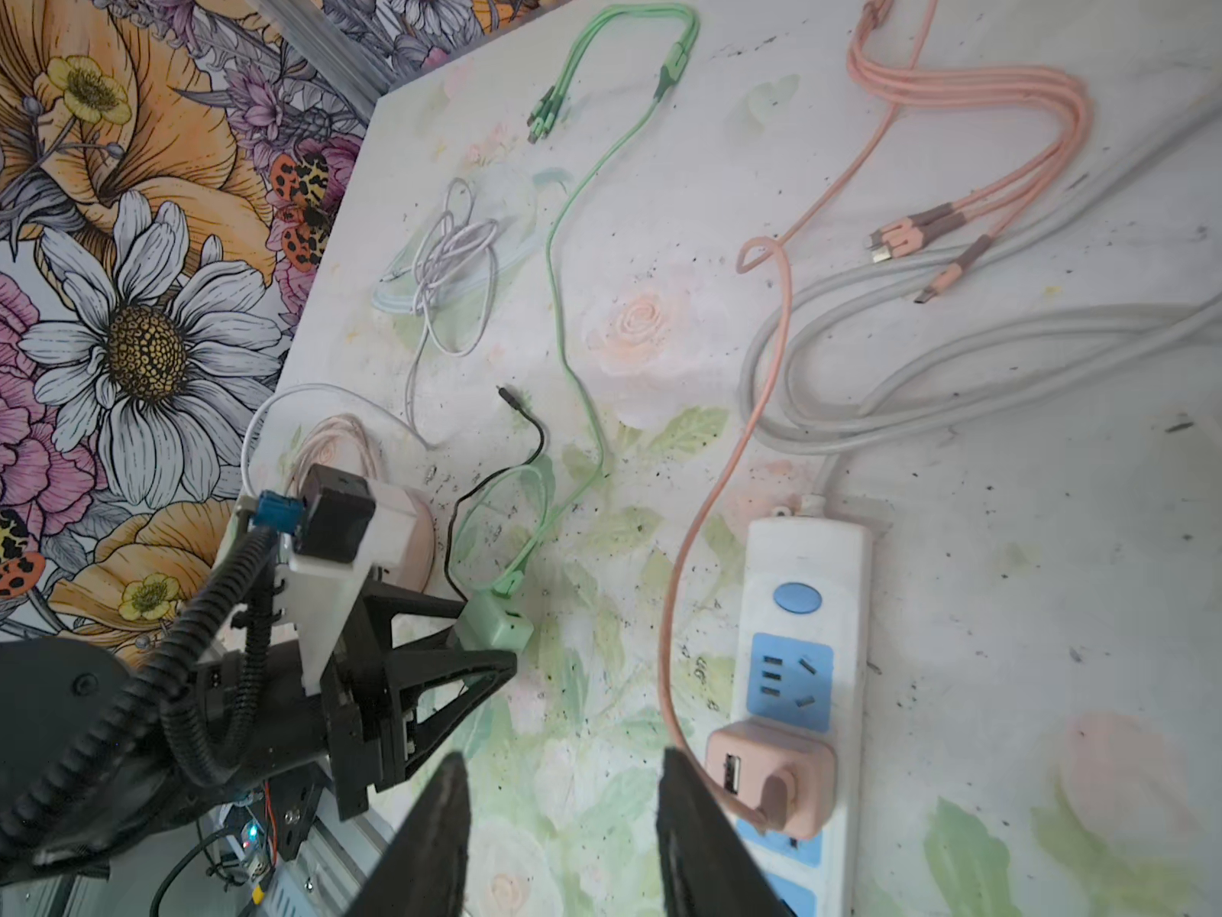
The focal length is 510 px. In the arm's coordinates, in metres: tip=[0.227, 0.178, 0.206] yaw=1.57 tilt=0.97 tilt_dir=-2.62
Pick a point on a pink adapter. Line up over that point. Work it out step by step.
Pink adapter: at (772, 774)
Spot straight below the gripper: (782, 715)
Error right in the image ≈ 0.007 m
Error up in the image ≈ -0.014 m
Image right, in the arm's axes = (cos(yaw), sin(yaw)) = (cos(1.57), sin(1.57)) = (0.001, 1.000)
Image up, in the arm's axes = (-sin(yaw), cos(yaw)) = (-1.000, 0.001)
Move = error right · image right + error up · image up = 0.007 · (0.001, 1.000) + (-0.014) · (-1.000, 0.001) = (0.014, 0.007) m
Target = tip + move = (0.227, 0.178) + (0.014, 0.007) = (0.241, 0.185) m
Distance to move = √(0.014² + 0.007²) = 0.016 m
Lined up to begin with (within 0.02 m)? 0.016 < 0.02, so yes
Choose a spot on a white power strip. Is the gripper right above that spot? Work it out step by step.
White power strip: at (804, 556)
Spot straight below the gripper: (782, 715)
Error right in the image ≈ 0.018 m
Error up in the image ≈ 0.063 m
Image right, in the arm's axes = (cos(yaw), sin(yaw)) = (cos(1.57), sin(1.57)) = (0.001, 1.000)
Image up, in the arm's axes = (-sin(yaw), cos(yaw)) = (-1.000, 0.001)
Move = error right · image right + error up · image up = 0.018 · (0.001, 1.000) + 0.063 · (-1.000, 0.001) = (-0.063, 0.018) m
Target = tip + move = (0.227, 0.178) + (-0.063, 0.018) = (0.164, 0.196) m
Distance to move = √((-0.063)² + 0.018²) = 0.066 m
Lined up (within 0.02 m)? 0.066 ≥ 0.02, so no
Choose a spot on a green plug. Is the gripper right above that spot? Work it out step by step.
Green plug: at (495, 623)
Spot straight below the gripper: (782, 715)
Error right in the image ≈ -0.141 m
Error up in the image ≈ 0.041 m
Image right, in the arm's axes = (cos(yaw), sin(yaw)) = (cos(1.57), sin(1.57)) = (0.001, 1.000)
Image up, in the arm's axes = (-sin(yaw), cos(yaw)) = (-1.000, 0.001)
Move = error right · image right + error up · image up = -0.141 · (0.001, 1.000) + 0.041 · (-1.000, 0.001) = (-0.041, -0.141) m
Target = tip + move = (0.227, 0.178) + (-0.041, -0.141) = (0.186, 0.037) m
Distance to move = √((-0.041)² + (-0.141)²) = 0.147 m
Lined up (within 0.02 m)? 0.147 ≥ 0.02, so no
